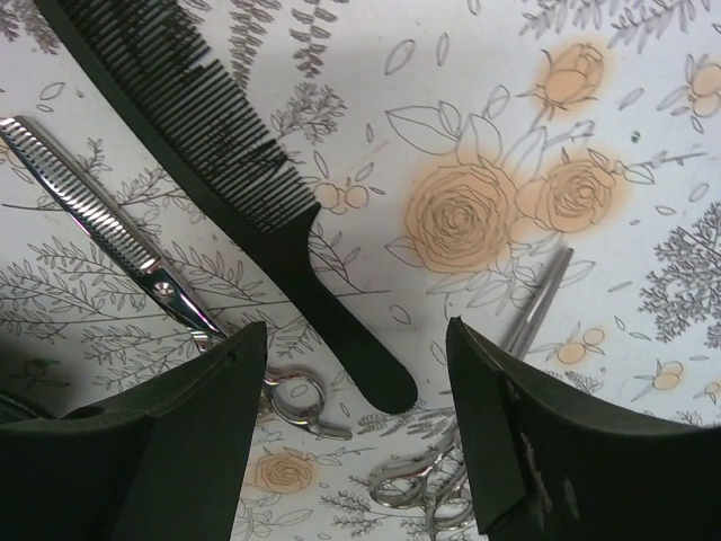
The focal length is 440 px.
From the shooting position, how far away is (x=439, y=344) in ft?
0.586

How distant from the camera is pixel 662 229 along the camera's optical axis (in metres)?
0.161

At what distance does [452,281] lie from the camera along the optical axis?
0.167 meters

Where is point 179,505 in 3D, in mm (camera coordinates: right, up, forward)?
(-33, -41, 79)

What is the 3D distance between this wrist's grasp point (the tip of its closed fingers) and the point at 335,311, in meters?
0.024

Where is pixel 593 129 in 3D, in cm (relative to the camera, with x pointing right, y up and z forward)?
(7.7, 4.9, 14.6)

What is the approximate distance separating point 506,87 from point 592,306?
0.091 meters

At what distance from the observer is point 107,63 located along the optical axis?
0.437ft

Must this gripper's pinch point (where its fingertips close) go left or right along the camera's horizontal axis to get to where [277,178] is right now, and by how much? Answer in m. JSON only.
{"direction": "left", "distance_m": 0.027}

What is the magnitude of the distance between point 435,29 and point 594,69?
0.052 metres

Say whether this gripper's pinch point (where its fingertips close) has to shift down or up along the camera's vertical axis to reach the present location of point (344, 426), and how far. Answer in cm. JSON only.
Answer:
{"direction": "down", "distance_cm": 4.8}

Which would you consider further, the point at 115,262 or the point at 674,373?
the point at 674,373

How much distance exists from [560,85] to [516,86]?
0.047ft

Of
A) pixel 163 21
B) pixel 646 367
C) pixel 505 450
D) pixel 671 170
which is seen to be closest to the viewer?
pixel 505 450

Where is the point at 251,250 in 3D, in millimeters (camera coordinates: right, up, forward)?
(-39, 9, 160)

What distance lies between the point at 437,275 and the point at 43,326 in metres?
0.154

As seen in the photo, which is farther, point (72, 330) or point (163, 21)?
point (72, 330)

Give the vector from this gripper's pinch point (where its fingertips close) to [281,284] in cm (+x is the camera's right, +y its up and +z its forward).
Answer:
(-2.8, 1.6, 1.7)

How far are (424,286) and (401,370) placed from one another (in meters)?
0.039

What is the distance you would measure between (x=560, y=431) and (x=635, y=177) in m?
0.124

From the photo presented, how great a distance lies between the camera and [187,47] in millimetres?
133

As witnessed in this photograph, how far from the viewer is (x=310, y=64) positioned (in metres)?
0.136

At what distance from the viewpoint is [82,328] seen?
0.563 ft

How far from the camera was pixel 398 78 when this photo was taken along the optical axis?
13.8cm

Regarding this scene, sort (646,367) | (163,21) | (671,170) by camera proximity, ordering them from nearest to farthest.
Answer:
(163,21) → (671,170) → (646,367)

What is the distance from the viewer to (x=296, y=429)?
195 mm
